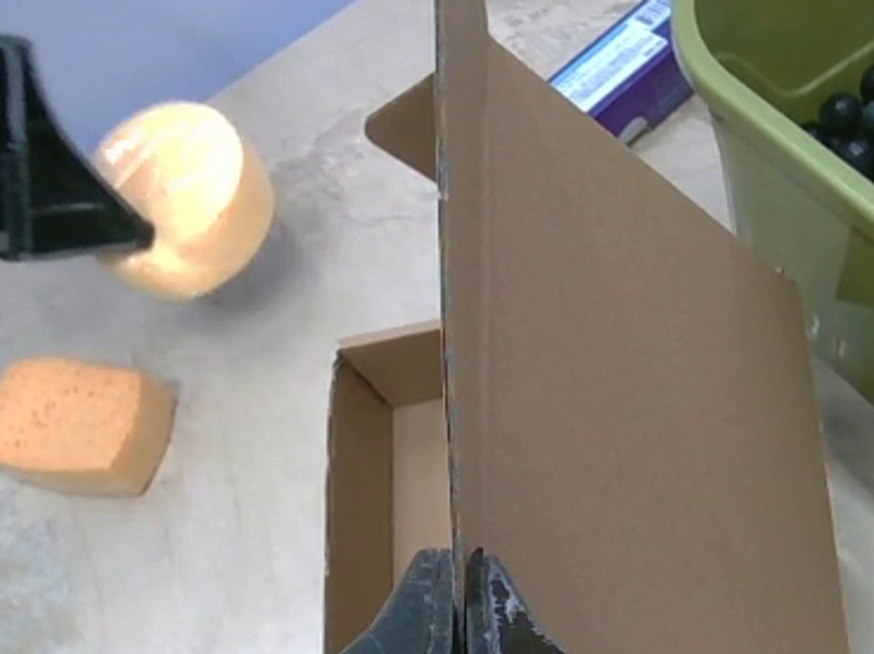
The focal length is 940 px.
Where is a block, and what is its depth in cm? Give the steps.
Position in the image: (76, 430)
Endpoints: (64, 491), (85, 363)
Span in pixels = sqrt((85 - 64)^2 + (491 - 363)^2) = 130 px
Physical span: about 7.6 cm
Distance from the camera = focal length * physical span / span in pixels = 940 * 7.6 / 130 = 55.0 cm
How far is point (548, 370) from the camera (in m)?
0.184
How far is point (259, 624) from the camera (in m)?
0.469
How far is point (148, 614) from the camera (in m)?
0.490
